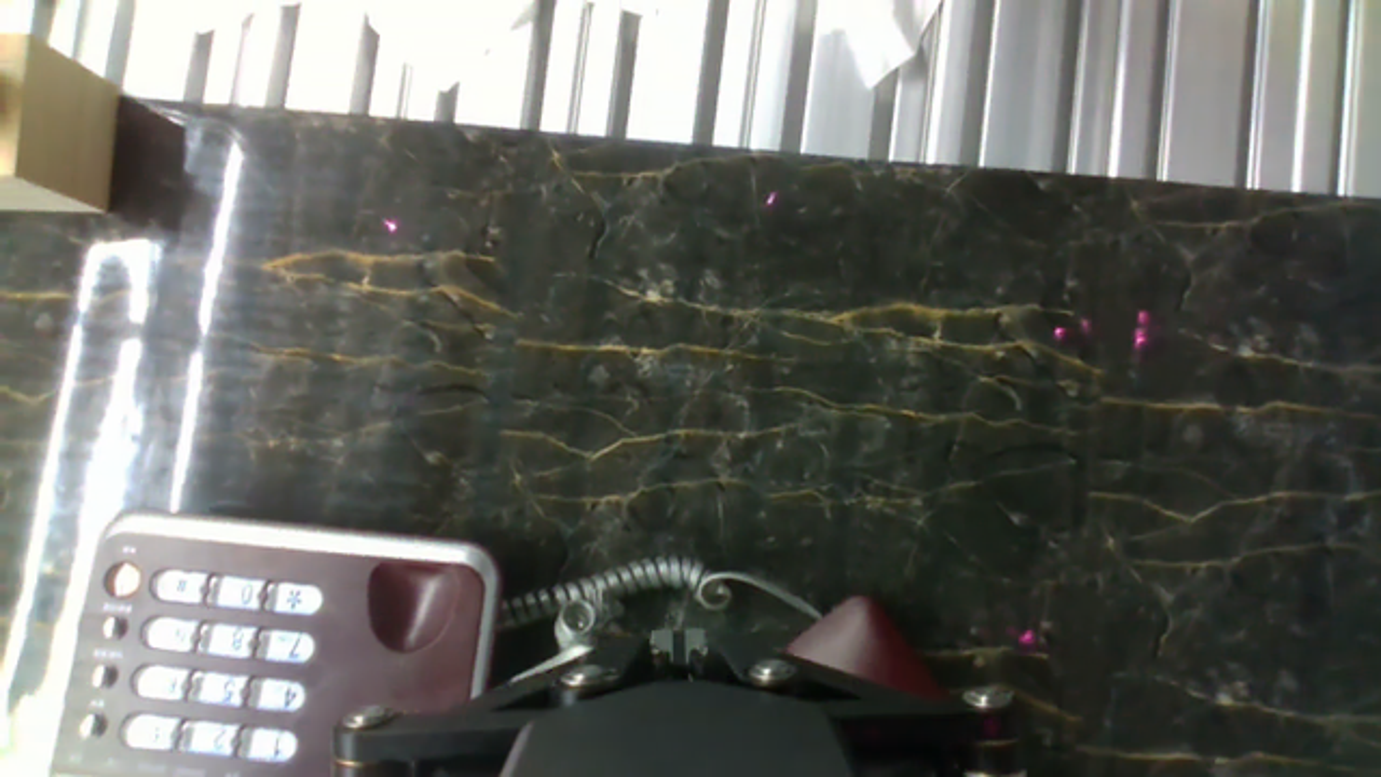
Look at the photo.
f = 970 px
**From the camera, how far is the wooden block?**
409 millimetres

